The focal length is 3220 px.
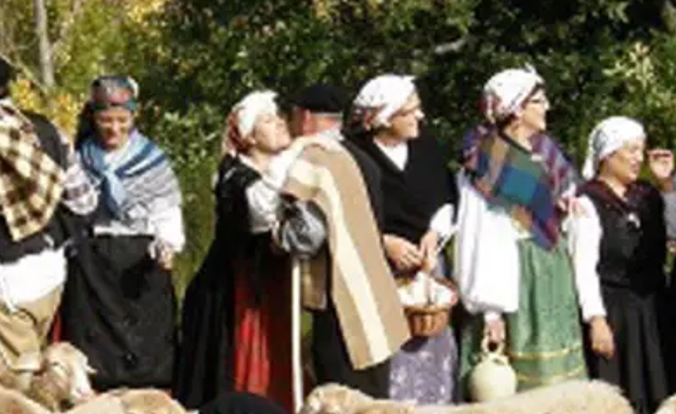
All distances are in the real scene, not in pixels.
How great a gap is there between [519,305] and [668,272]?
7.55 feet

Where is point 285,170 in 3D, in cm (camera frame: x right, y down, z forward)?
(-23, -16, 1416)

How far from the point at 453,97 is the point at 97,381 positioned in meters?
6.48

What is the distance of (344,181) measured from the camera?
14106mm

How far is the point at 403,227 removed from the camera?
14658mm

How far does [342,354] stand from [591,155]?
1670 mm

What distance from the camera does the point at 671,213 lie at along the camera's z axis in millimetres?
15081

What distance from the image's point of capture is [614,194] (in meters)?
15.0

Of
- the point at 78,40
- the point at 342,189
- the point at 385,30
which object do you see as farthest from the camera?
the point at 78,40

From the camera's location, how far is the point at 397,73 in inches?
831

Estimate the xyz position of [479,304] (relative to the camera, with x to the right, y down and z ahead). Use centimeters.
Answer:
(64, 44, 1459)

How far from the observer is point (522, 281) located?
1459 centimetres

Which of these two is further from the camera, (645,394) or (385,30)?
(385,30)

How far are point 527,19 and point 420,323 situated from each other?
258 inches

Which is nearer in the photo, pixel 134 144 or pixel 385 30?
pixel 134 144

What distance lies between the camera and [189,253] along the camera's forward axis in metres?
20.4

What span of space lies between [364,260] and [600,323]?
131 cm

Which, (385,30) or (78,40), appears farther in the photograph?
(78,40)

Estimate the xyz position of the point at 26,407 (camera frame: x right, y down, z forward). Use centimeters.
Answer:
(-127, 82, 1312)

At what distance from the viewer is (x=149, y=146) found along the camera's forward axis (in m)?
15.2

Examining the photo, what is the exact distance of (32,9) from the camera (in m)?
31.6

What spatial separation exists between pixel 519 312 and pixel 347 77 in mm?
6044

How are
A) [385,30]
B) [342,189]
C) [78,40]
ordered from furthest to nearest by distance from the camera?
1. [78,40]
2. [385,30]
3. [342,189]
